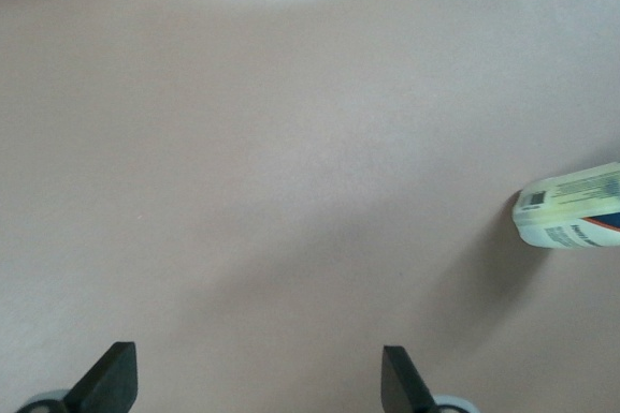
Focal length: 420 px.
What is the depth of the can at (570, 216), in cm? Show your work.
Real span ≈ 7.2 cm
Edges: (568, 174), (572, 248)
Apparent span = √((572 − 568)² + (248 − 174)²) = 74 px
Depth = focal length × real span / apparent span = 420 × 7.2 / 74 = 40.9 cm
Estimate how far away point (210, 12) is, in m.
0.392
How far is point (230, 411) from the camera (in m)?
0.345
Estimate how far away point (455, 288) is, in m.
0.416
